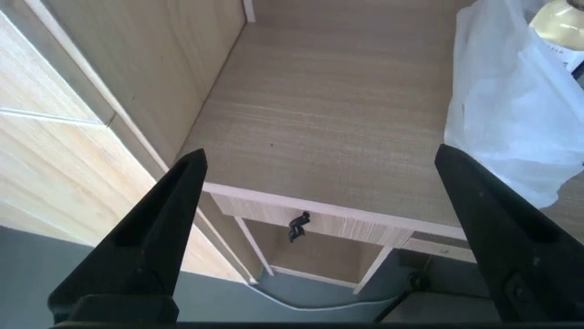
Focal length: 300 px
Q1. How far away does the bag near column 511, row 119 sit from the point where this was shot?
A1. 26.6 cm

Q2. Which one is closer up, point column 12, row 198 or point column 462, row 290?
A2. Point column 12, row 198

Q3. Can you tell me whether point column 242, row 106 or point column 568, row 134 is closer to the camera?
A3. Point column 568, row 134

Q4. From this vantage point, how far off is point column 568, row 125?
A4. 24.3 cm

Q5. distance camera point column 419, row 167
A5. 36.8 cm

